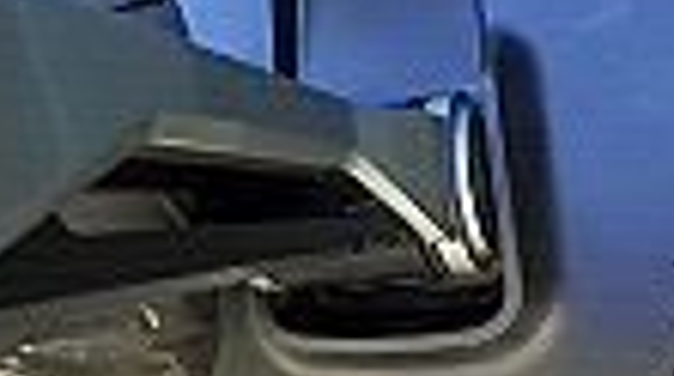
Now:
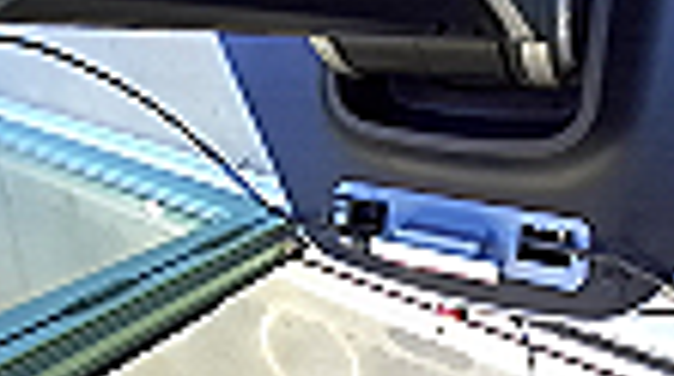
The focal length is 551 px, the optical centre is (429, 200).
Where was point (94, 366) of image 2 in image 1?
out of view
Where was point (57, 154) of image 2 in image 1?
out of view
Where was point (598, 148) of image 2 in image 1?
[532, 326]
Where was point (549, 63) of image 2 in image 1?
[467, 257]
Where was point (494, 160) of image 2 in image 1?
[435, 355]
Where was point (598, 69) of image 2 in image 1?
[513, 253]
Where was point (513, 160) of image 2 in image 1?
[453, 352]
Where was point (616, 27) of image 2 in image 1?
[520, 213]
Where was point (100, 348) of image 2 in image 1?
out of view
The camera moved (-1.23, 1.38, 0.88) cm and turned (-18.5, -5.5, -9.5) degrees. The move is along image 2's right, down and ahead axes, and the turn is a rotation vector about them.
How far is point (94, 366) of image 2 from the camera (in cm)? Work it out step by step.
Same point in image 1: out of view, so can't triangulate
Depth by eye ≈ 69.3 cm
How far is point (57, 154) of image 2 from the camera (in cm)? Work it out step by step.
Same point in image 1: out of view, so can't triangulate
Depth by eye ≈ 123.9 cm
